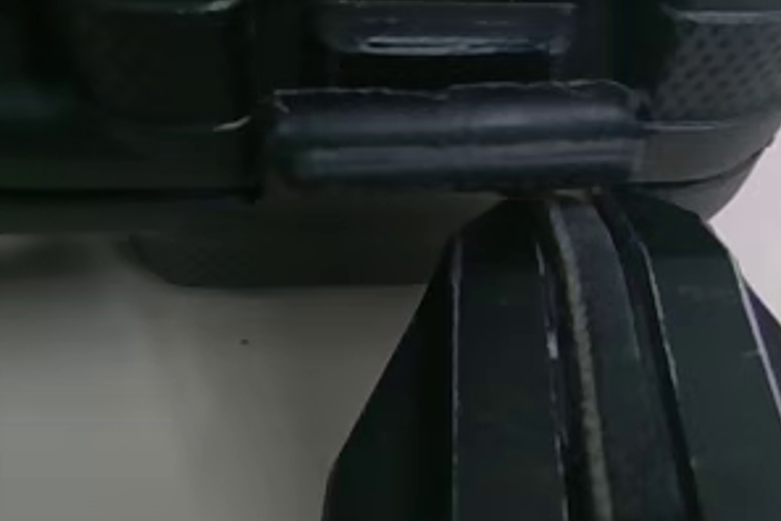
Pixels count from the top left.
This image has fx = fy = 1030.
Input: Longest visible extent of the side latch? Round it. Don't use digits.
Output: three centimetres
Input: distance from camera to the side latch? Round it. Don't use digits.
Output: eight centimetres
